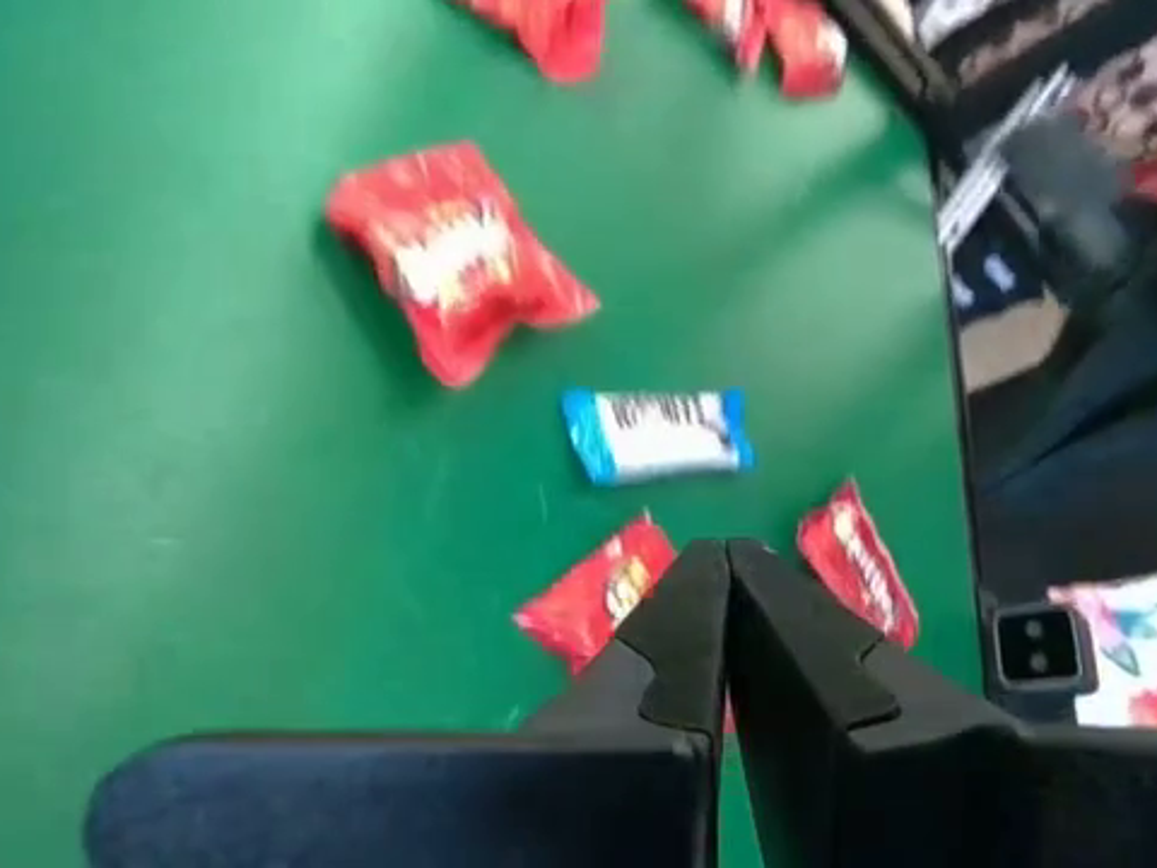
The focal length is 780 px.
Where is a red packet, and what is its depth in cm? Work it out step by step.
Location: (473, 278)
Endpoints: (395, 159), (510, 332)
Apparent size = √((510 − 395)² + (332 − 159)²) = 208 px
Actual size ≈ 6.5 cm
Depth = focal length × actual size ÷ apparent size = 780 × 6.5 ÷ 208 = 24.4 cm
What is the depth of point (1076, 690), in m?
0.403
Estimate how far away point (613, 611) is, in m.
0.252
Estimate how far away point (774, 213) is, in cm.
42.1
